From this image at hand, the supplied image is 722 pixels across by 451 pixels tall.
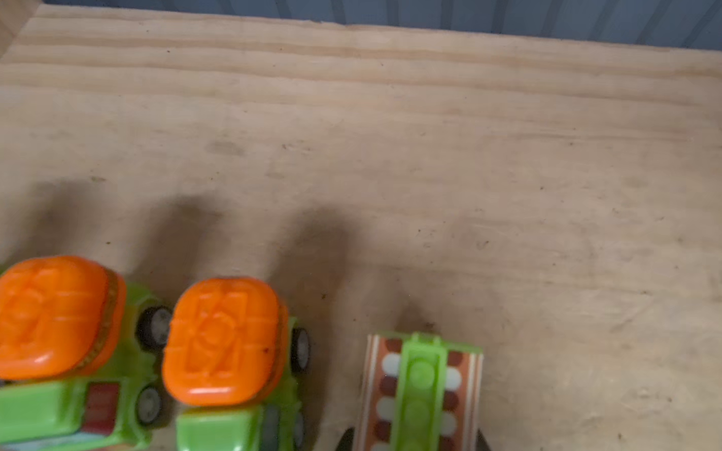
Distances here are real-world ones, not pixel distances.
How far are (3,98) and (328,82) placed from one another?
149 mm

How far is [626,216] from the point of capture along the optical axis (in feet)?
0.383

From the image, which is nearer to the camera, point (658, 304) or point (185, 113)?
point (658, 304)

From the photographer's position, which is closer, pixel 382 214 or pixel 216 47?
pixel 382 214

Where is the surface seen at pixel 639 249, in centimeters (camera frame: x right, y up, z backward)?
(10.2, -0.8, -11.1)

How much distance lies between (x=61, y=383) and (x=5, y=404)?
0.51 inches

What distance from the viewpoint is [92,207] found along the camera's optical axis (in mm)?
154

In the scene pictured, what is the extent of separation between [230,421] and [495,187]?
0.368 ft

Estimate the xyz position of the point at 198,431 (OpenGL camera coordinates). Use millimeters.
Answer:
(-37, -46, -83)

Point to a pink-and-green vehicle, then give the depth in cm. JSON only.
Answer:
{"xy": [415, 411], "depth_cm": 6.6}

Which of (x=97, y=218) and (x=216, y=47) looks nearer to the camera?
(x=97, y=218)

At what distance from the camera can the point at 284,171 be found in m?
0.148

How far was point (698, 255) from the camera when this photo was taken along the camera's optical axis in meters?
0.107

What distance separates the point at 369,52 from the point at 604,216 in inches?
4.88

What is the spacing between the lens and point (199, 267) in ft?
0.445

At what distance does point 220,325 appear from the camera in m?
0.088

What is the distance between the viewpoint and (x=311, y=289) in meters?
0.125

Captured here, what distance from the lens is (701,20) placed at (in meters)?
0.337
